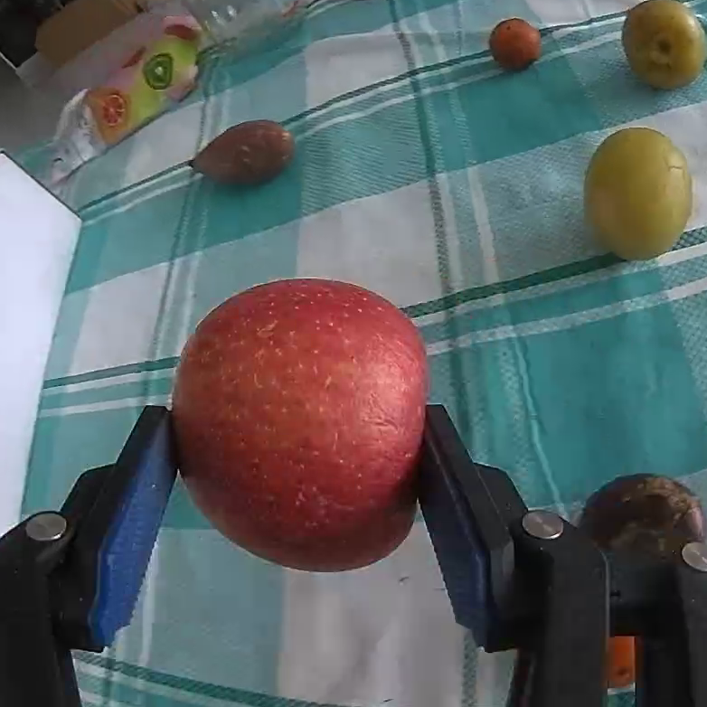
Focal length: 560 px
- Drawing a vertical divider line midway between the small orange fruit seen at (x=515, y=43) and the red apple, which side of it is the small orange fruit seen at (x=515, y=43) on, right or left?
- Right
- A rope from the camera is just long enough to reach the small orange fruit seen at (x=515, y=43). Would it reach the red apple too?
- Yes
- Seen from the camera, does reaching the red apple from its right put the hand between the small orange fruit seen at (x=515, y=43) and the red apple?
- Yes
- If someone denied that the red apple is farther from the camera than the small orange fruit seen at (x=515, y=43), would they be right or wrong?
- Right
